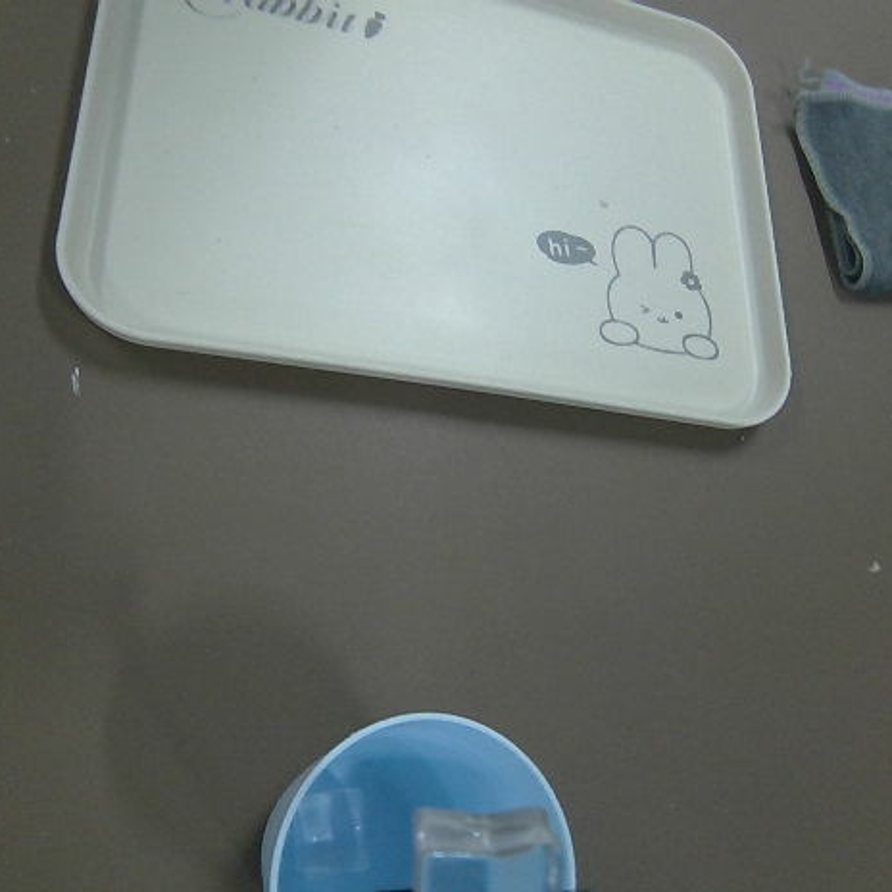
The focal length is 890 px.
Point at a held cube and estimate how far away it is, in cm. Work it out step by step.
Location: (483, 862)
Edges: (416, 865), (562, 865)
Span in pixels = 562 - 416 = 146 px
Physical span ≈ 3.0 cm
Depth = focal length * physical span / span in pixels = 890 * 3.0 / 146 = 18.3 cm
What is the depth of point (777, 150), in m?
0.460
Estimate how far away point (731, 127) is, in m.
0.451
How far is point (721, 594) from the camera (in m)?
0.365
